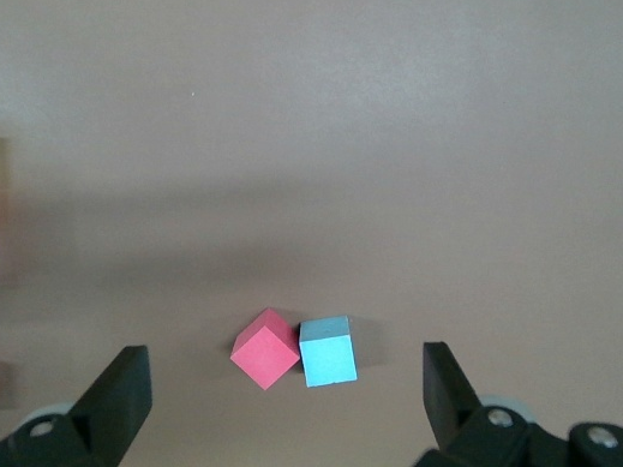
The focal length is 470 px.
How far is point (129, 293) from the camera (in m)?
0.60
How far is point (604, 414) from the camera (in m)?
0.63
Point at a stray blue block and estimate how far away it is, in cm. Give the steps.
Position in the image: (324, 337)
Endpoints: (321, 320), (332, 384)
Size in the image = √((332 − 321)² + (384 − 320)²) = 65 px
Physical size ≈ 7.6 cm
Distance = focal length × physical size ÷ size in the image = 470 × 7.6 ÷ 65 = 55.0 cm
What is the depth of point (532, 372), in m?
0.62
